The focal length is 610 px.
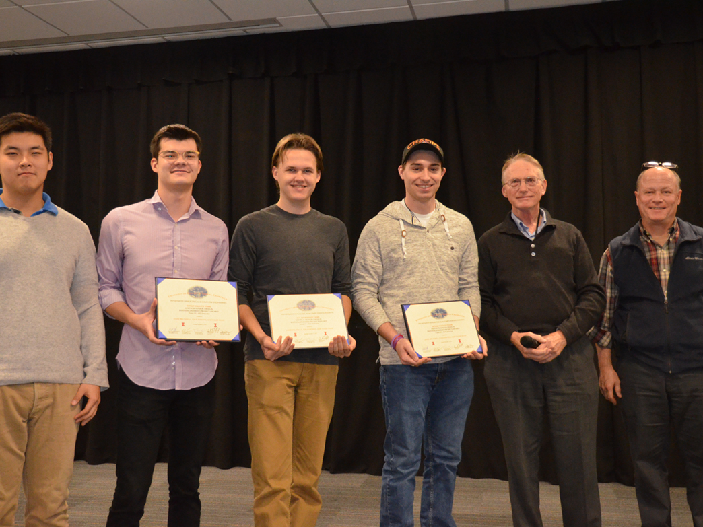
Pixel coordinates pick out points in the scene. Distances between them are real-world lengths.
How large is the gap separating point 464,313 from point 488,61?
277cm

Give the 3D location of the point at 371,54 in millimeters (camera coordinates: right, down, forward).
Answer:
(155, -1637, 4757)

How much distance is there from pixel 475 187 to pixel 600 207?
906 mm

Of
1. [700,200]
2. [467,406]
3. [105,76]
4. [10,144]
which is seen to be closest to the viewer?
[10,144]

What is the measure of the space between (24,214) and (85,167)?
10.9 ft

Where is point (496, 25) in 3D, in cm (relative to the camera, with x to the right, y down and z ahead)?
(108, -178, 456)

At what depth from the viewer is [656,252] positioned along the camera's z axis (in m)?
2.99

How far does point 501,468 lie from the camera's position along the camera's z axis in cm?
444

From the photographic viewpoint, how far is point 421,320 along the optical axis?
2.52 m

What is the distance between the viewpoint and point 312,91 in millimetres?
4871

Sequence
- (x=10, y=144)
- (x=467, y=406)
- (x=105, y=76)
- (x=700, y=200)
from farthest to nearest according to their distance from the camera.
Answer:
(x=105, y=76)
(x=700, y=200)
(x=467, y=406)
(x=10, y=144)

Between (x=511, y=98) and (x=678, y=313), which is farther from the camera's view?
(x=511, y=98)

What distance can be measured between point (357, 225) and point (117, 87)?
7.97 feet

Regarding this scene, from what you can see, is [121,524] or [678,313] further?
[678,313]

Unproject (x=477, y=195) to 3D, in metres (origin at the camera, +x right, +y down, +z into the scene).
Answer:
(0.96, -0.52, 4.65)

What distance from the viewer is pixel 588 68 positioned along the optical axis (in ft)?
14.8

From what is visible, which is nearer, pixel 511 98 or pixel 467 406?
pixel 467 406

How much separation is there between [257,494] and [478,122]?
3.30m

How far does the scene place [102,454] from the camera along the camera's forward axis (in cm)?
494

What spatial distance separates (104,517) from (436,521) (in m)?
2.11

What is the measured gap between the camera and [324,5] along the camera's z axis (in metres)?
4.36

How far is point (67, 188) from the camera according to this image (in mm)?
5246

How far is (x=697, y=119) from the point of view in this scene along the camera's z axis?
4359mm
